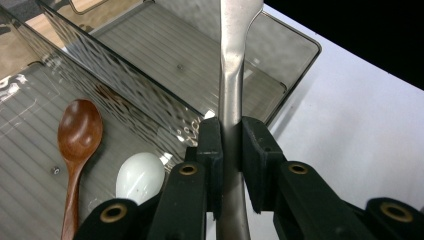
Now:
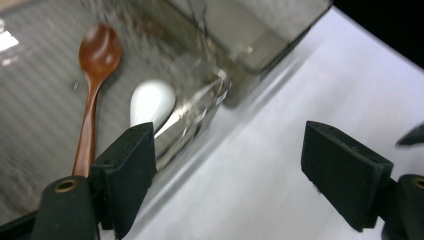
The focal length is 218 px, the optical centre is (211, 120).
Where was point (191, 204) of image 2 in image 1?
out of view
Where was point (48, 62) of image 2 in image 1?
[27, 147]
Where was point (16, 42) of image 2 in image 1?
out of view
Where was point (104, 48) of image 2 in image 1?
[83, 127]
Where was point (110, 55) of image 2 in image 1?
[90, 134]
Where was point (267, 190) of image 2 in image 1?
out of view
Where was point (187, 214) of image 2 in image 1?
out of view
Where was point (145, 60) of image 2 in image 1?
[130, 128]
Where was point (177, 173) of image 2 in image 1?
out of view
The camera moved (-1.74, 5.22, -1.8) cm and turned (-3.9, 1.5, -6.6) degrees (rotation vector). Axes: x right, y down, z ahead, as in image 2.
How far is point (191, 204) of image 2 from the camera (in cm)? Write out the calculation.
Same point in image 1: out of view, so can't triangulate
Estimated depth ≈ 20.7 cm
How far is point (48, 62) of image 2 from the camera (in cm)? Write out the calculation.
Same point in image 1: (27, 147)
Lens distortion: small
Without the rotation = (27, 147) rotated by (3.9, -1.5, 6.6) degrees = (16, 110)
Parallax in y = 110 - 62 = 48 px
Pixels from centre = 110 - 120 = -10 px
Depth = (focal length * move down - pixels from centre * move ahead) / parallax = (218 * 5.22 - (-10) * (-1.8)) / 48 = (1137.96 - 18) / 48 = 1119.96 / 48 = 23.3 cm
